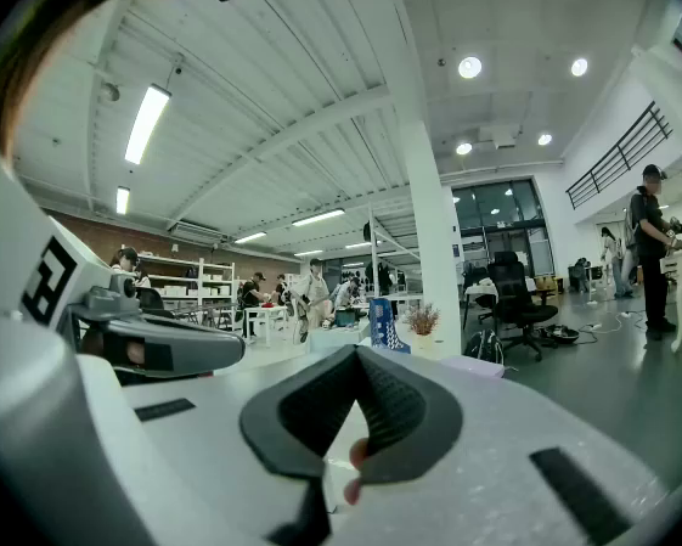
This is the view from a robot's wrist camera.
Q: Is the spot at pixel (212, 276) at a shallower depth than the file holder near (384, 324)? Answer yes or no.
A: No.
Q: I'd like the distance from the camera to the spot at pixel (253, 128).
A: 1.61 m.
Q: From this vantage point, how far off is the spot at pixel (422, 161)?
A: 1.31 m.
Q: Work out how far the spot at pixel (435, 170) is from the camera's viewpoint.
A: 1.26 m.
Q: Estimate how far from the lens the spot at pixel (313, 208) is.
A: 3.82 m.
Q: Which is the far one, the spot at pixel (282, 237) or the spot at pixel (351, 310)?
A: The spot at pixel (282, 237).
Q: Kindly provide the distance between the file holder near (384, 324) and the spot at pixel (351, 310).
A: 1.46 m.
